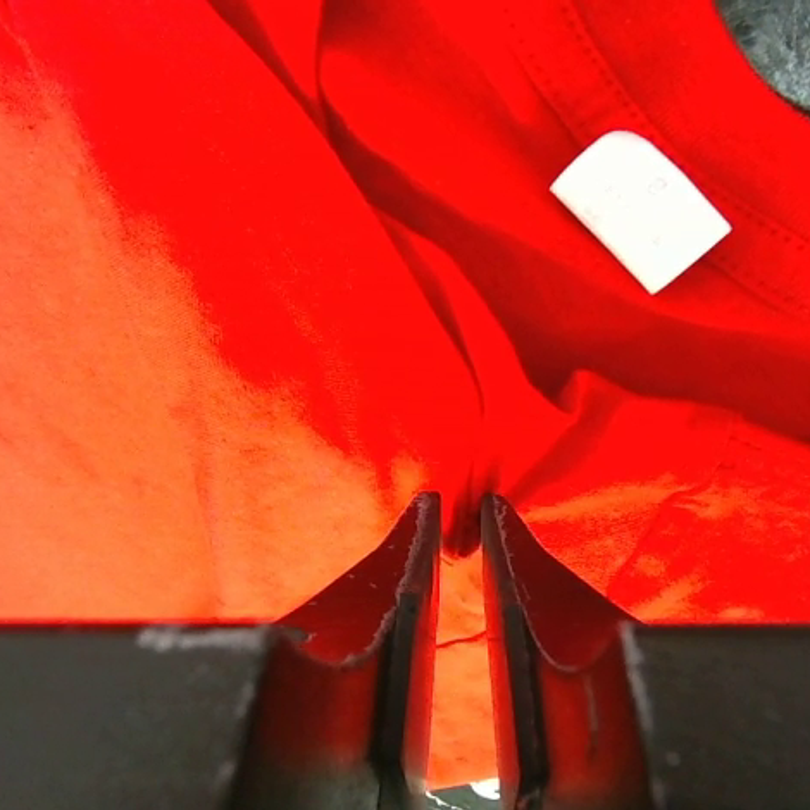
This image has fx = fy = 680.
Which way does the red cloth located at <255, 283> travel if it's shoved outward, away from the photo's middle, right or left? Answer: left
If the wrist turned the camera toward the red cloth located at <255, 283>, would it be turning right or left? Answer: left
